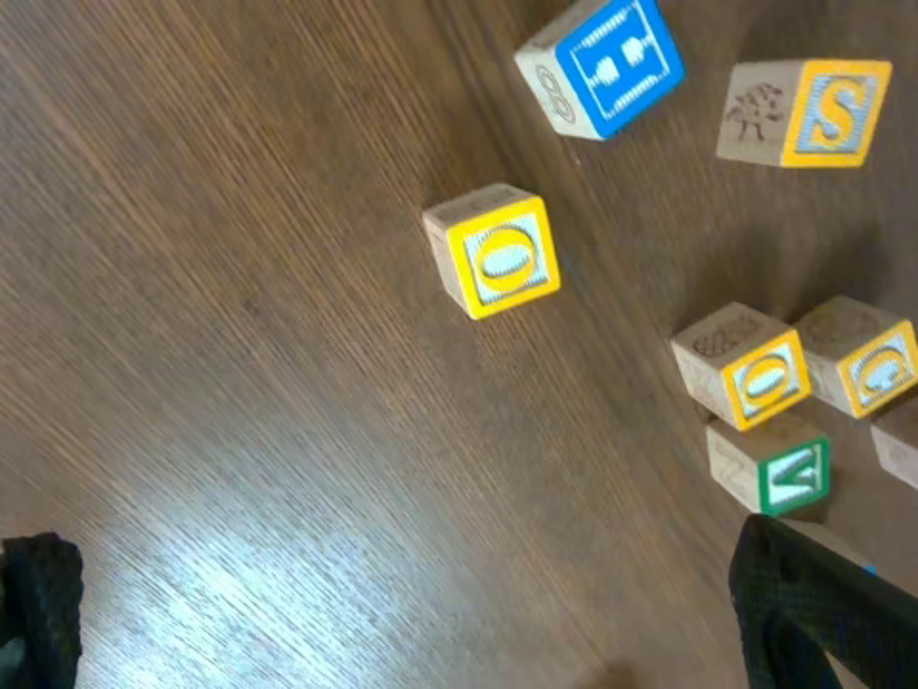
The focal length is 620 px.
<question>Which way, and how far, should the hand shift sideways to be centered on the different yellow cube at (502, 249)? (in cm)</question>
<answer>3.4 cm to the right</answer>
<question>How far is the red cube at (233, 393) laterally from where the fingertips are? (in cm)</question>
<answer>no red cube in this image</answer>
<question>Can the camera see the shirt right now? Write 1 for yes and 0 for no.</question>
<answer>0</answer>
